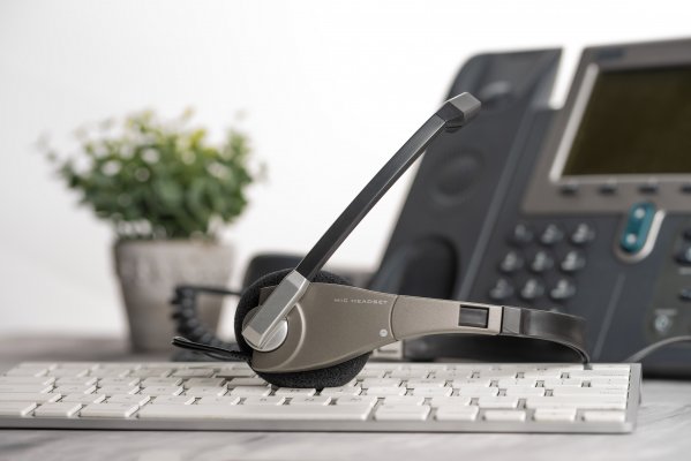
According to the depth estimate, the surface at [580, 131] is 37in from the camera.
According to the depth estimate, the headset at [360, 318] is 27in from the camera.
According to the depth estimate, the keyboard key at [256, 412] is 25in from the camera.
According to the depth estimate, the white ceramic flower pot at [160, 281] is 44in from the camera.
